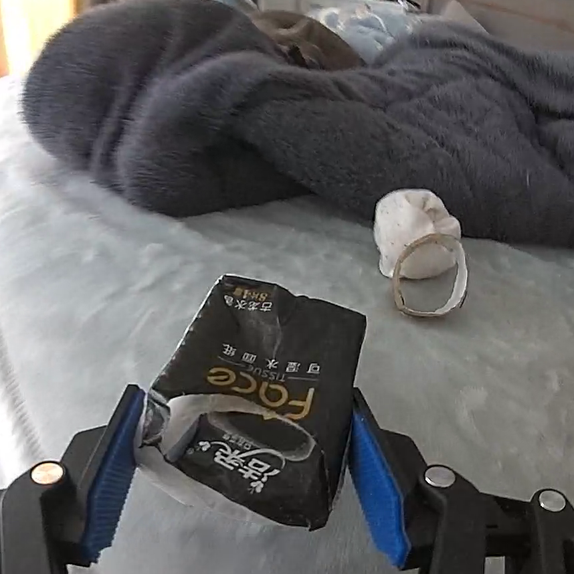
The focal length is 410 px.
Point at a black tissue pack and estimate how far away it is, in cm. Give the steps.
Pixel: (250, 407)
Endpoints: (159, 376), (349, 423)
Size in pixels = sqrt((349 - 159)**2 + (423 - 376)**2) = 196 px
Physical size ~ 5.4 cm
Distance = focal length * physical size / size in pixels = 410 * 5.4 / 196 = 11.3 cm
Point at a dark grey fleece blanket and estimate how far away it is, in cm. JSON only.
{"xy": [164, 96], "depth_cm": 25.4}
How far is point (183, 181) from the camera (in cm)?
28.4
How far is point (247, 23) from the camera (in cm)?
34.2
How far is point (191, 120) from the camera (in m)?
0.256
